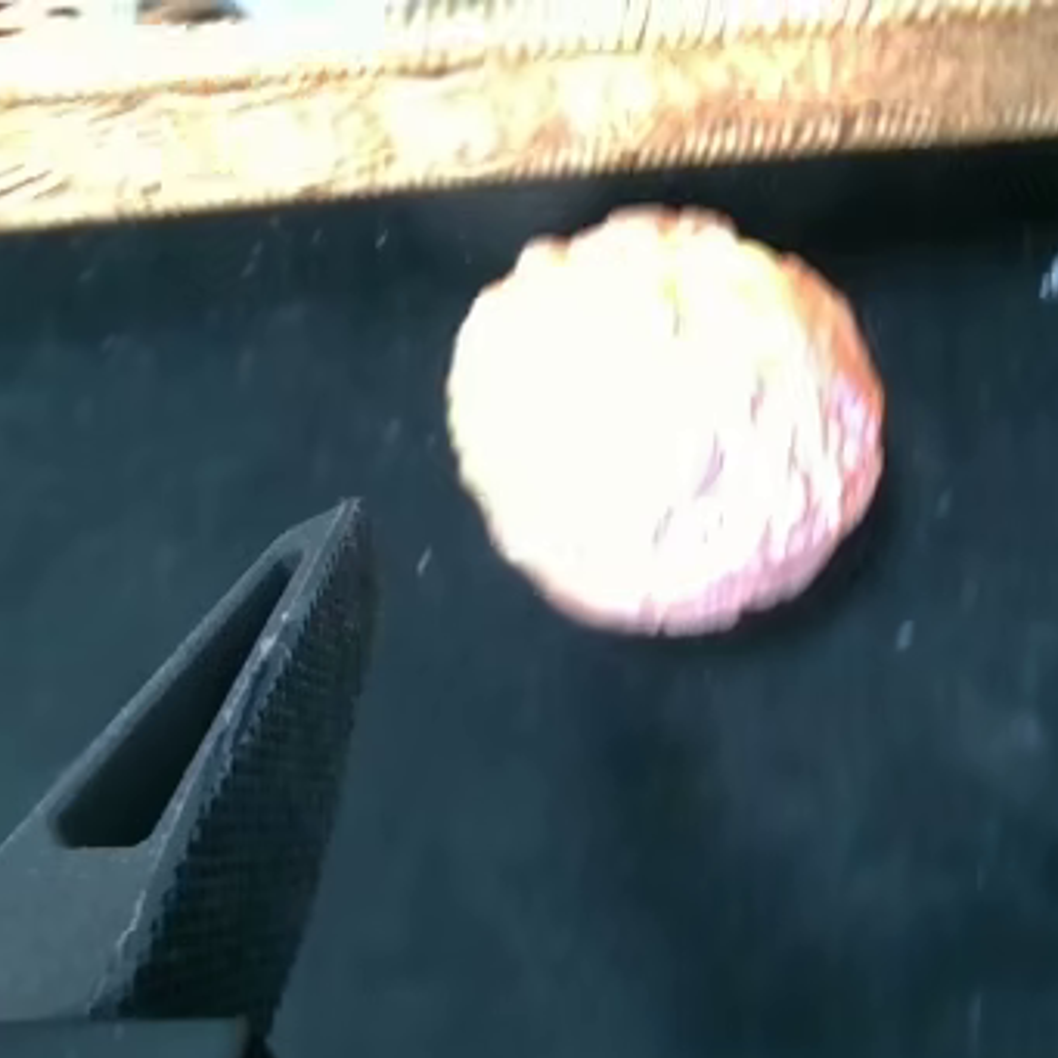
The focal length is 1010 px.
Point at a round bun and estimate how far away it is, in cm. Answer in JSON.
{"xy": [665, 420], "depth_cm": 15.8}
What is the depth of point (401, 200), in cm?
20.6
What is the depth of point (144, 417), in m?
0.209
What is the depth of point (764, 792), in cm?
21.3
